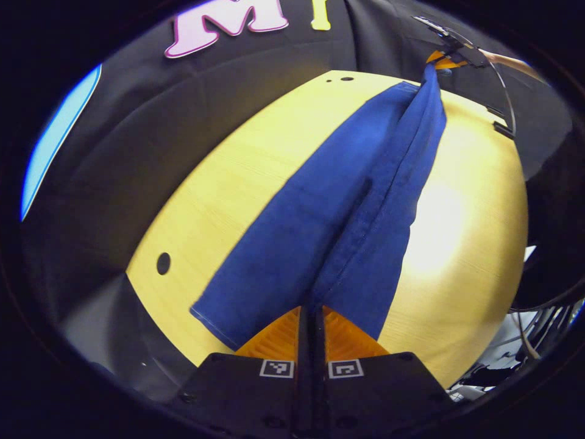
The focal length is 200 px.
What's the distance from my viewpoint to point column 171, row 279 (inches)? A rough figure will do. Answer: 13 in.
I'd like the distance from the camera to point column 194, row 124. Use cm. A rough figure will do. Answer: 37 cm or so.
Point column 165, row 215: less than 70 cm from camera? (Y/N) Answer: Y
